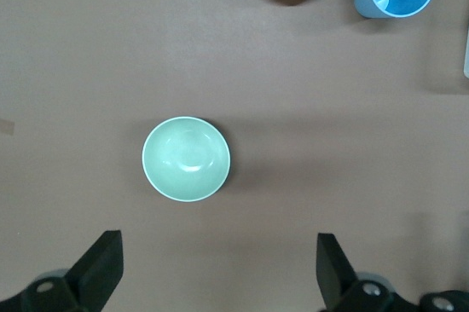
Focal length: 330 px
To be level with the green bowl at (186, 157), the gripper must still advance 38.6 cm.
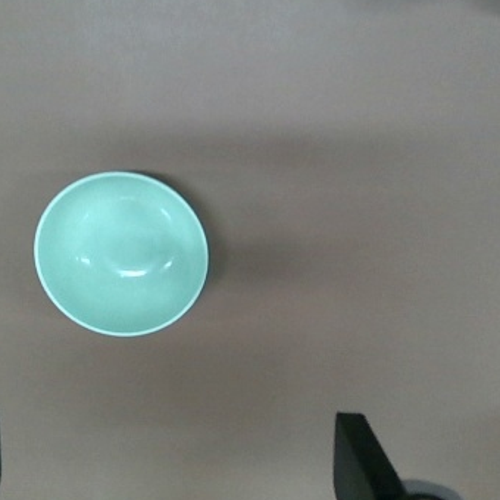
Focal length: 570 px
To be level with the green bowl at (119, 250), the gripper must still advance 32.7 cm.
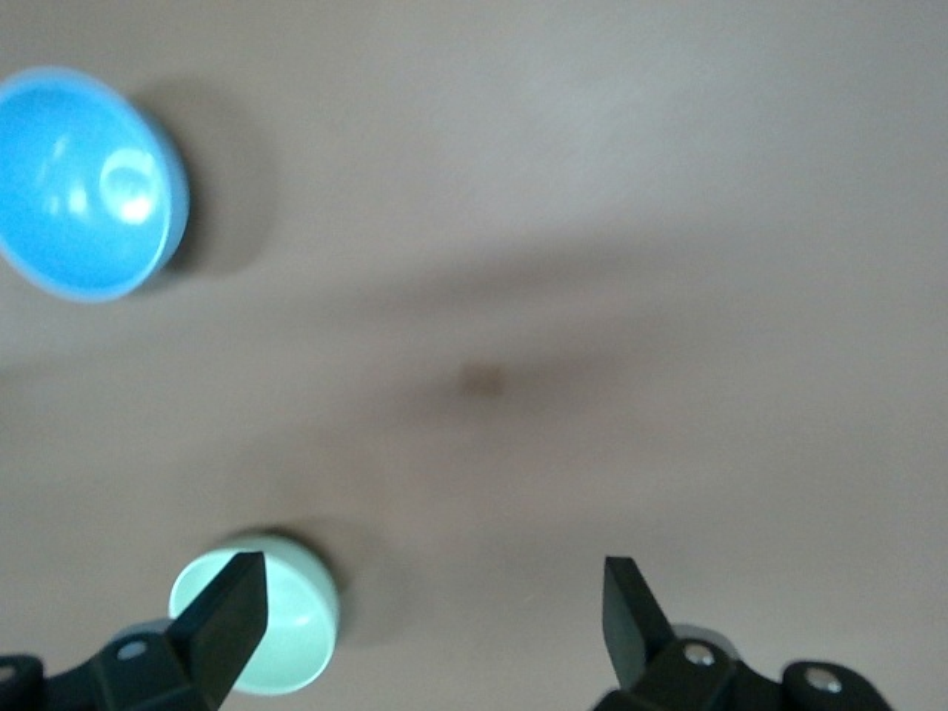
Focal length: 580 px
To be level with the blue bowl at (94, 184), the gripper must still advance 24.7 cm.
